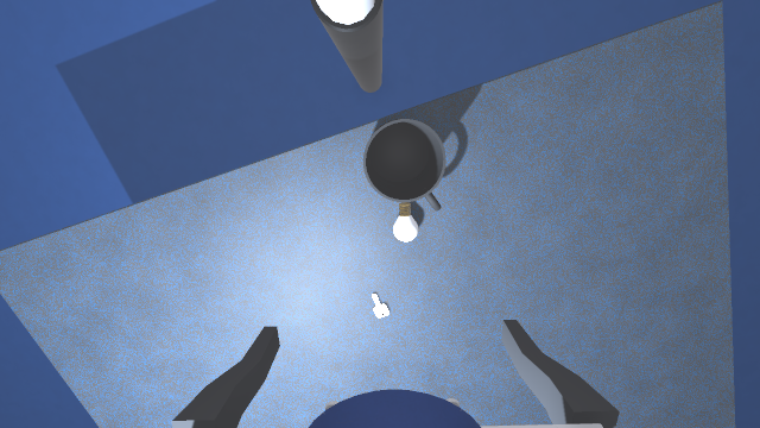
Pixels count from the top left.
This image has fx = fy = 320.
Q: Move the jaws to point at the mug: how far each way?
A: Right 3.0 centimeters; up 3.0 centimeters
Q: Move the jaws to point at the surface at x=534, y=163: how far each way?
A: Right 21.6 centimeters; up 2.6 centimeters
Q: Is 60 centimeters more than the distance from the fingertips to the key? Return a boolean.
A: True
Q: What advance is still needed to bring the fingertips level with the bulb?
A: 30.0 centimeters
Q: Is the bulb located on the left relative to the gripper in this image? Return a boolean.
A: False
